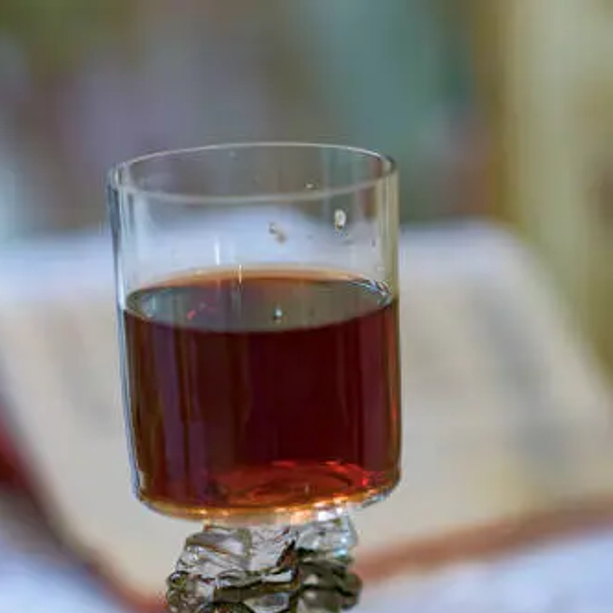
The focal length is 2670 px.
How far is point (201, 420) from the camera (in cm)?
59.8
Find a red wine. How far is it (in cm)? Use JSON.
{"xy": [264, 393], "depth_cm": 59.5}
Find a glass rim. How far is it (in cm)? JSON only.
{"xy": [251, 197], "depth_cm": 62.2}
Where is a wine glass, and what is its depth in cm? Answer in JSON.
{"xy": [264, 453], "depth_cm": 59.6}
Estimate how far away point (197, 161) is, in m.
0.629
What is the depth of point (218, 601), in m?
0.612
